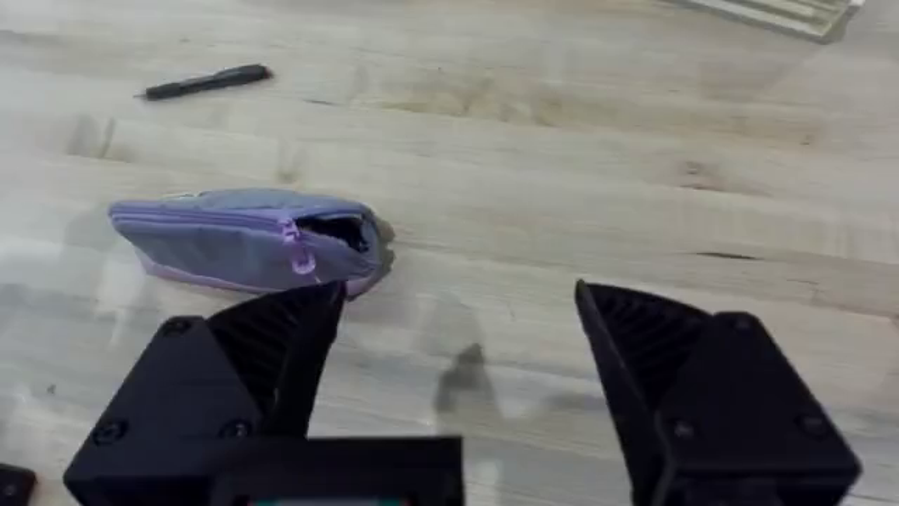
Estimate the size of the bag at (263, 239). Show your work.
Real span ≈ 21.1 cm
Endpoints: (124, 236), (383, 243)
Span in the image = √((383 − 124)² + (243 − 236)²) = 259 px
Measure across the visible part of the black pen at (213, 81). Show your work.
Real span ≈ 14.3 cm
Endpoints: (139, 96), (269, 70)
Span in the image = √((269 − 139)² + (96 − 70)²) = 133 px
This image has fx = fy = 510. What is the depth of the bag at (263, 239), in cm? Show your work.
Depth = focal length × real span / span in the image = 510 × 21.1 / 259 = 41.5 cm
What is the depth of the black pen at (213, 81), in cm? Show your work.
Depth = focal length × real span / span in the image = 510 × 14.3 / 133 = 54.8 cm
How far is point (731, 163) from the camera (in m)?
0.463
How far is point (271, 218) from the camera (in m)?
0.379
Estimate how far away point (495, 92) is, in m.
0.504
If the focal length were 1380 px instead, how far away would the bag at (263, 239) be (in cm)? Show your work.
Depth = focal length × real span / span in the image = 1380 × 21.1 / 259 = 112.4 cm
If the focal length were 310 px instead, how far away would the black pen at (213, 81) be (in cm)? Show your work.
Depth = focal length × real span / span in the image = 310 × 14.3 / 133 = 33.3 cm
